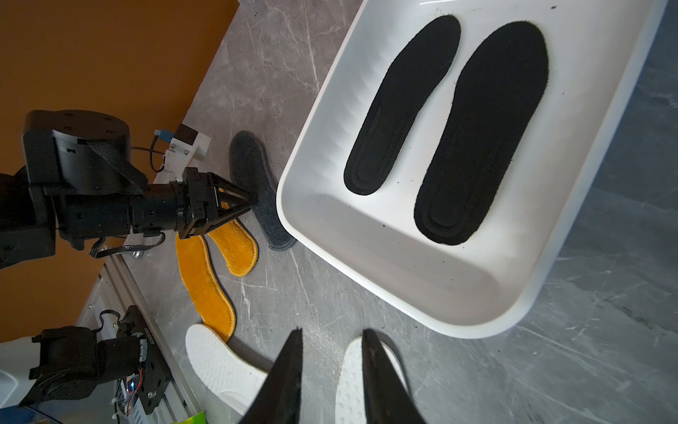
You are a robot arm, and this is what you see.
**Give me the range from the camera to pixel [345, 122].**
321 mm.

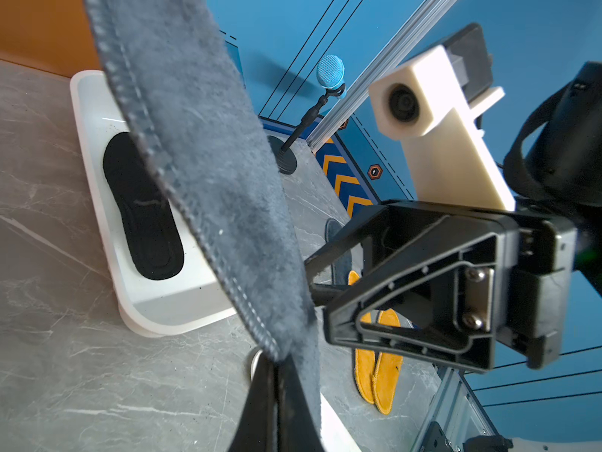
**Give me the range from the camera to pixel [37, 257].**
235 mm.

